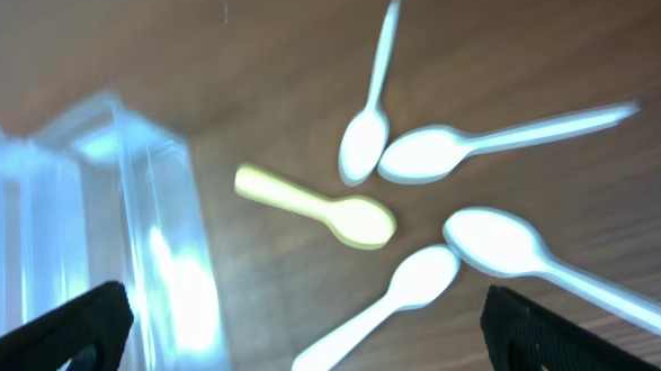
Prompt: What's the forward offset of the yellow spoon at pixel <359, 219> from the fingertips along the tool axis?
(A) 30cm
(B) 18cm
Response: (B)

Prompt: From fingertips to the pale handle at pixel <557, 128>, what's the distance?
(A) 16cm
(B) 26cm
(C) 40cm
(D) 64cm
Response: (B)

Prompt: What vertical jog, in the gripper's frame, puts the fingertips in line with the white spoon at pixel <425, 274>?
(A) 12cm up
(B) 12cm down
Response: (B)

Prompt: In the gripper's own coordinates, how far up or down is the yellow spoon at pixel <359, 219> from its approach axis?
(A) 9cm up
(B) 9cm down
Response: (B)

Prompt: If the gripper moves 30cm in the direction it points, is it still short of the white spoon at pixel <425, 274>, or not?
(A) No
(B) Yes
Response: (A)

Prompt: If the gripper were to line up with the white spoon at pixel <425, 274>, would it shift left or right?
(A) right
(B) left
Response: (A)

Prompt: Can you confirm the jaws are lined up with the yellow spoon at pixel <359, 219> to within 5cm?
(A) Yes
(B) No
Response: (B)

